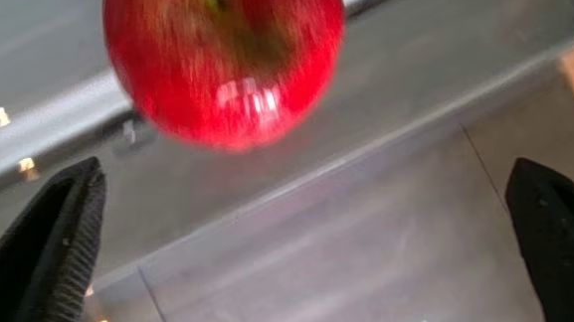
What's the depth to the surface at (162, 29)?
About 7.2 inches.
Estimate how far the surface at (326, 22) lies from the surface at (212, 117) in the physical scene.
About 1.7 inches.
What is the distance between the camera and the surface at (229, 101)?
About 7.3 inches.
Estimate depth: the surface at (212, 117).
About 7.4 inches.
camera to the surface at (190, 0) distance pls
About 7.2 inches.
How far is the surface at (162, 29) from the surface at (229, 101)?
About 1.1 inches.
